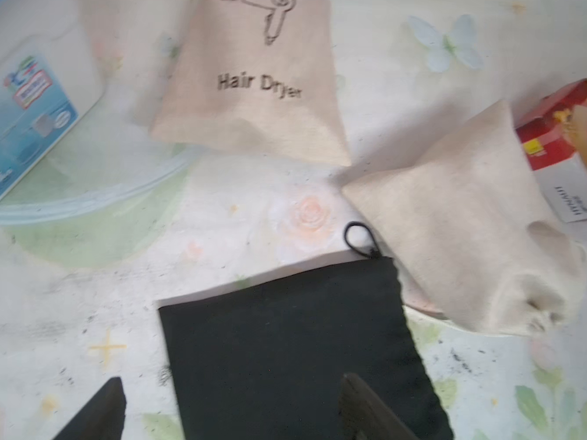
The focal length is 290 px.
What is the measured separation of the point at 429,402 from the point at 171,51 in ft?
1.461

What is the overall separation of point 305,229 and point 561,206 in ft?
1.124

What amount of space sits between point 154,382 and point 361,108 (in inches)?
14.55

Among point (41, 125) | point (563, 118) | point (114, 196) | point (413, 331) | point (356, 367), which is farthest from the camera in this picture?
point (563, 118)

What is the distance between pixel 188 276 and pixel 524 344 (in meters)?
0.394

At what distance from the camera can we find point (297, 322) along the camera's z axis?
0.988 feet

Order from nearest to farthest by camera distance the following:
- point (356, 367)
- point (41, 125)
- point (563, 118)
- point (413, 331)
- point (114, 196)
point (41, 125) < point (114, 196) < point (356, 367) < point (413, 331) < point (563, 118)

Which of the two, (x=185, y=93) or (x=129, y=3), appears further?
(x=129, y=3)

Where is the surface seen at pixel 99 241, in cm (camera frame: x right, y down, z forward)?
(-19.0, 2.0, 25.8)

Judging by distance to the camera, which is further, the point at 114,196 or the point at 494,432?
the point at 494,432

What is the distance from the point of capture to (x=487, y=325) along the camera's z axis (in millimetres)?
306

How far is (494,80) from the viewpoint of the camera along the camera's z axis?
0.474 m

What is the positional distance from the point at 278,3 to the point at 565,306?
362 millimetres

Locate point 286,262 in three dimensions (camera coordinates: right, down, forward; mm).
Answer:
(-10, 43, 321)

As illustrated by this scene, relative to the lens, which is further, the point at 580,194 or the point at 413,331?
the point at 580,194

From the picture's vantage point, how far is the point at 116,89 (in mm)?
294

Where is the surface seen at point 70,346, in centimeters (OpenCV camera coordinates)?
(-20.3, 10.9, 23.3)

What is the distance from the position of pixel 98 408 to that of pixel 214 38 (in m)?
0.293

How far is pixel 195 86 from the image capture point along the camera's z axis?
0.271 m

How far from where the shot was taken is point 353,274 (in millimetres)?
327

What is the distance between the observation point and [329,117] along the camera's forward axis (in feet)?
1.031

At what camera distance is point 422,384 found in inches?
12.75

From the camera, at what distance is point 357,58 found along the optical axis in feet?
1.338
